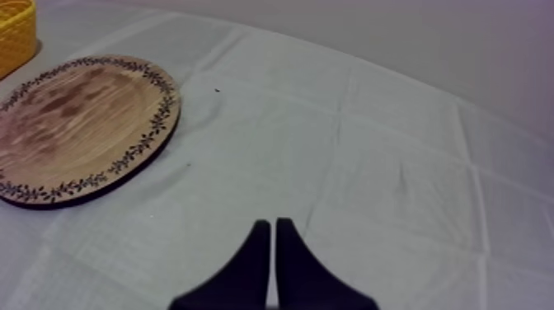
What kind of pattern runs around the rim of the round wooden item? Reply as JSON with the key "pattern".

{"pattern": "leafy vine"}

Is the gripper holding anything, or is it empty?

It is empty

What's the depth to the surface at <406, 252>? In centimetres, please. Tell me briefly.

Its depth is about 30.8 cm.

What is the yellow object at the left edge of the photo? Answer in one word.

Basket

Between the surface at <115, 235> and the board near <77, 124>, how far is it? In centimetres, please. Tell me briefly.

My estimate is 16.3 cm.

